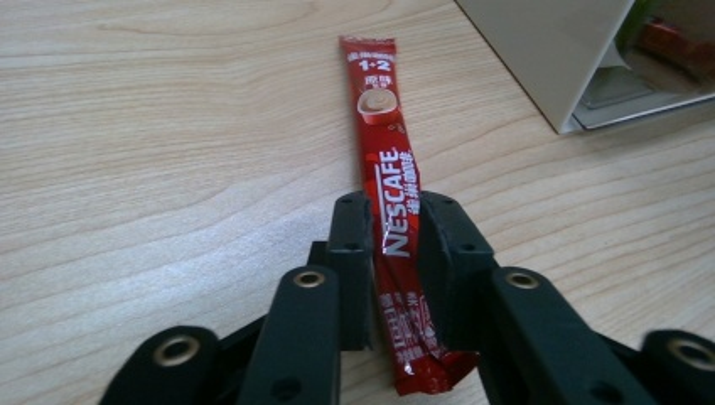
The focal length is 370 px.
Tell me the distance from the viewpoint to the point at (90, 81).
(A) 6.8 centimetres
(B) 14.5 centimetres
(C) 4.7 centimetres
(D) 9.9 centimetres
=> (B) 14.5 centimetres
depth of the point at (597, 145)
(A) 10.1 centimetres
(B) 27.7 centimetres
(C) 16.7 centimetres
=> (C) 16.7 centimetres
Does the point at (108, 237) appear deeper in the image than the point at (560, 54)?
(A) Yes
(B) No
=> (B) No
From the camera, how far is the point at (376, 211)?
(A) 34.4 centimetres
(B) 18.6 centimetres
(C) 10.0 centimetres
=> (C) 10.0 centimetres
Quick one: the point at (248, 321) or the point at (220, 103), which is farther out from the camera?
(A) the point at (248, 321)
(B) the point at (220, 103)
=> (B) the point at (220, 103)
